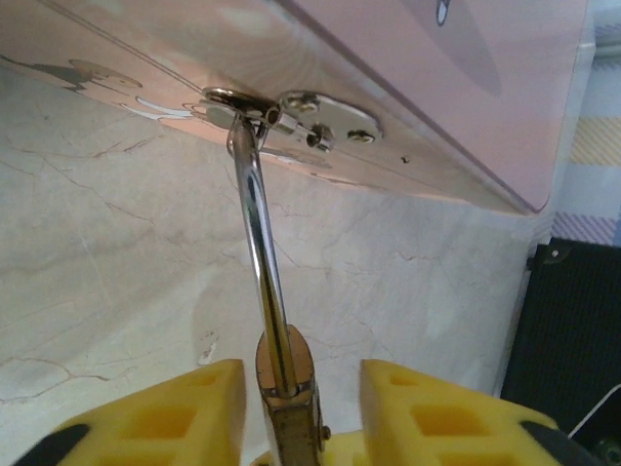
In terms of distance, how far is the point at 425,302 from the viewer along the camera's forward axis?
0.299 metres

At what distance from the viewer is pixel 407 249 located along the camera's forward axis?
0.858ft

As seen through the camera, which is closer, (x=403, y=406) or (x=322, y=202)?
(x=403, y=406)

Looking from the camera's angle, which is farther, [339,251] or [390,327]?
[390,327]

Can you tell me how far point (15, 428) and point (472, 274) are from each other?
0.349 metres

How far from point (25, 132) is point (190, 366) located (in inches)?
3.63

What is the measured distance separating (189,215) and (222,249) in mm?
20

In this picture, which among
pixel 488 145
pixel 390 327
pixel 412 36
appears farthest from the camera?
pixel 390 327

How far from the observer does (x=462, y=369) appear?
0.393 metres

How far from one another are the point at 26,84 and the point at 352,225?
0.149 meters

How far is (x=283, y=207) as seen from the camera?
16.8cm

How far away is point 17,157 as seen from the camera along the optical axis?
9.5 cm

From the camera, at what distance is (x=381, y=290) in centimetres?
24.5

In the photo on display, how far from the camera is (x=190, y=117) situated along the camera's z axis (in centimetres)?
10.3

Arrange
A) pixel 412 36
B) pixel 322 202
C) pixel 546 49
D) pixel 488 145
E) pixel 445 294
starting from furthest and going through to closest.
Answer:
pixel 445 294
pixel 322 202
pixel 546 49
pixel 488 145
pixel 412 36

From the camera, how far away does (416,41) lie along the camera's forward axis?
0.062 metres

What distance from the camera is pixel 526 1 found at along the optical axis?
97 mm

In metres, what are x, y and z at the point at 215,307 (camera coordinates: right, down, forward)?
(-0.035, 0.028, 0.150)

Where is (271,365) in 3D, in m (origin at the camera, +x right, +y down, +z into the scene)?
(-0.008, 0.026, 0.079)

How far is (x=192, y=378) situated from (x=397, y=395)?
3.9cm

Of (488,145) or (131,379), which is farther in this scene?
(131,379)

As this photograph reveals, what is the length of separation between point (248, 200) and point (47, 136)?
6.5 centimetres

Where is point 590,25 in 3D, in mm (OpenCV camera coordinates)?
(428, -317, 618)
